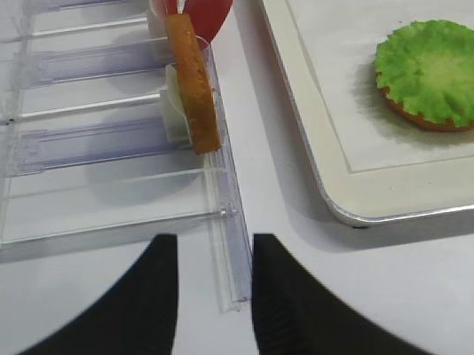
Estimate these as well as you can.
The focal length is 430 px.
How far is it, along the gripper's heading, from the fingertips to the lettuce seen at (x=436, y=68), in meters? approx. 0.292 m
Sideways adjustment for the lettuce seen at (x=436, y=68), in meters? 0.202 m to the right
